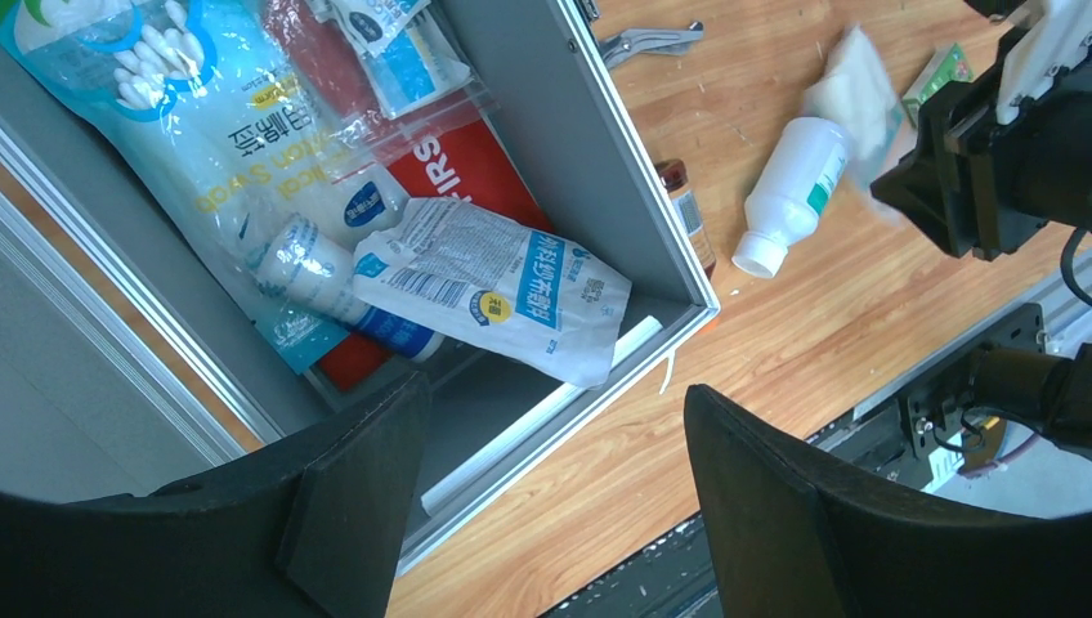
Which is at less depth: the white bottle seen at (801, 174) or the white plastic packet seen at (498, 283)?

white plastic packet

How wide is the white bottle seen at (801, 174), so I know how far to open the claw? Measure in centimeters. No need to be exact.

4

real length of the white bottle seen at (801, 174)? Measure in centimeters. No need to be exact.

10

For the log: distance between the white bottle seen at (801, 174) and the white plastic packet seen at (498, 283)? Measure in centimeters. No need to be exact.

22

